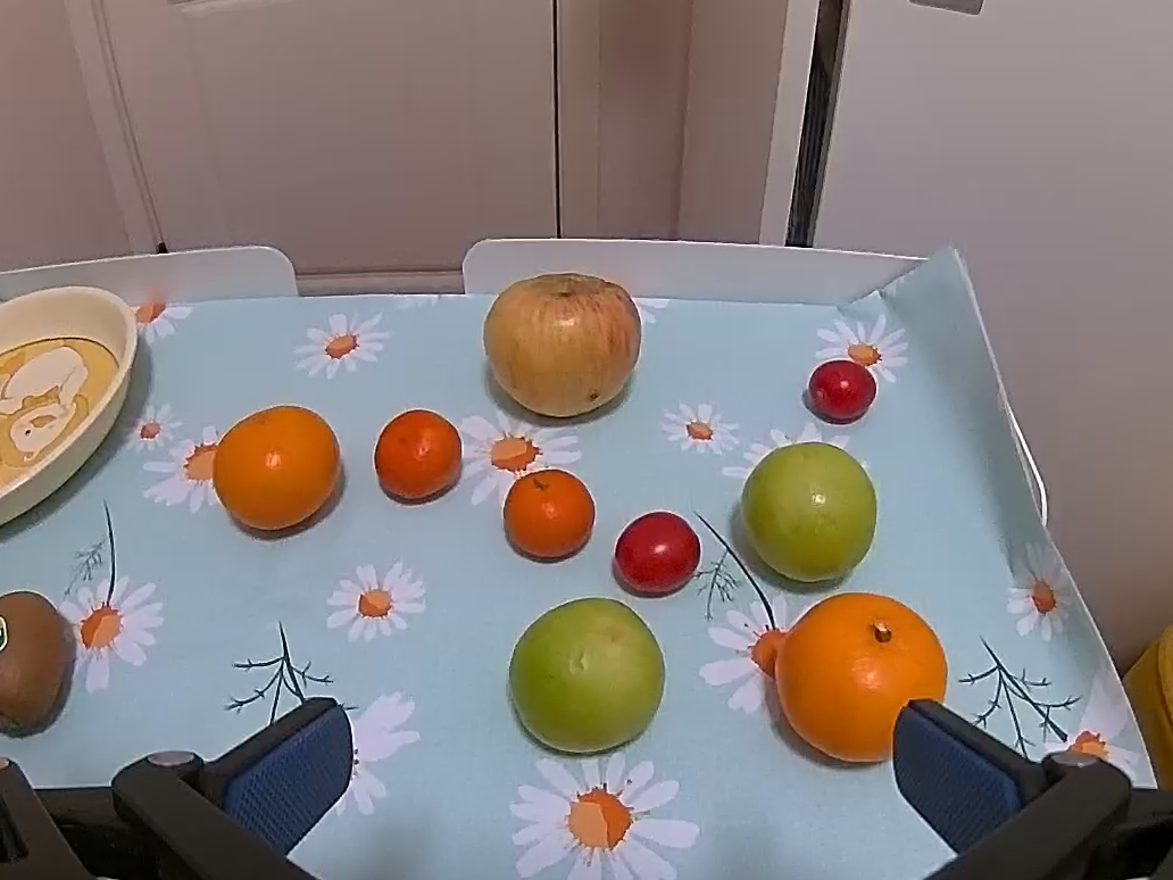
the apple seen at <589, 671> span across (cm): 5
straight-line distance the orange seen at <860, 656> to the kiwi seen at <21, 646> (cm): 32
